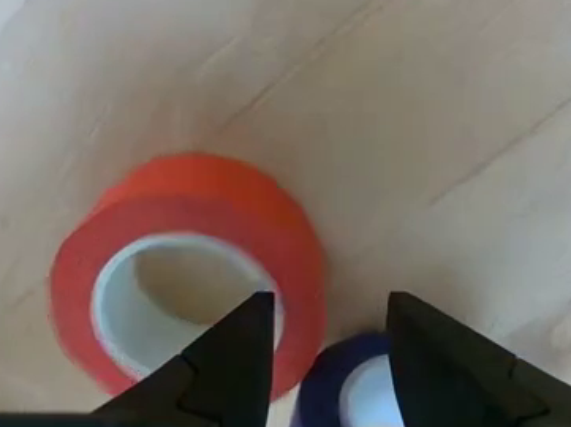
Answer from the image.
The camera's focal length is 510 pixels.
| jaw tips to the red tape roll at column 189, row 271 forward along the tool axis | 0.9 in |
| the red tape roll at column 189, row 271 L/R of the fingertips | left |
